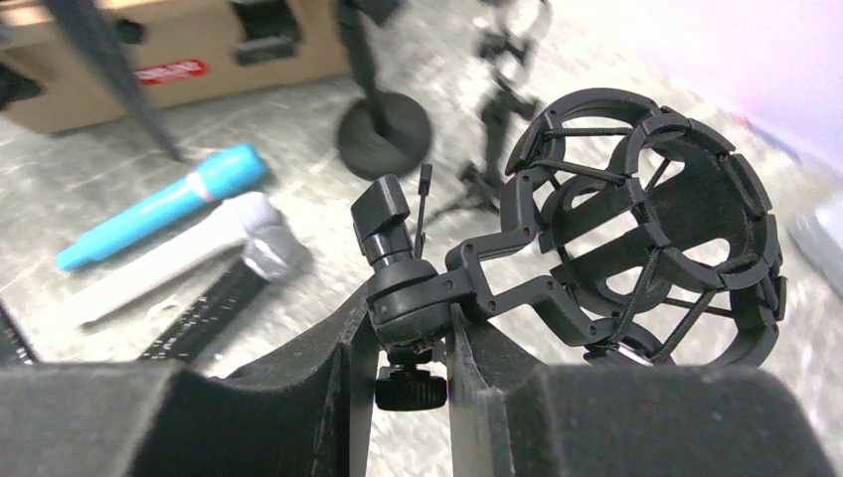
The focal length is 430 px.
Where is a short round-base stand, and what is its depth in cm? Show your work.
Location: (379, 153)
Opposite edges: (337, 142), (431, 129)
Size in the image = √((431 − 337)² + (142 − 129)²) = 95 px
Real size ≈ 10.7 cm
Distance = focal length × real size ÷ size in the image = 430 × 10.7 ÷ 95 = 48.4 cm
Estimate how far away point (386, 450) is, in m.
0.395
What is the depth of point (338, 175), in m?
0.483
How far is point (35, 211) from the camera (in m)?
0.490
